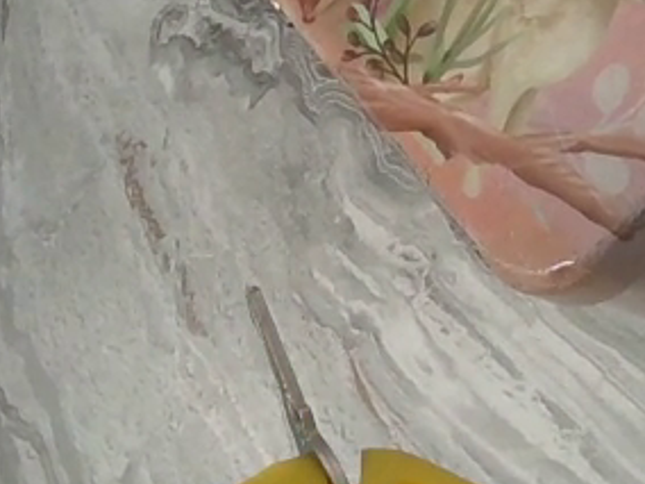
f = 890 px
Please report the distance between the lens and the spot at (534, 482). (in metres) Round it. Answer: Its depth is about 0.23 m.
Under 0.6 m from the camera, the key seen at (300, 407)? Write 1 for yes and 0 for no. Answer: 1
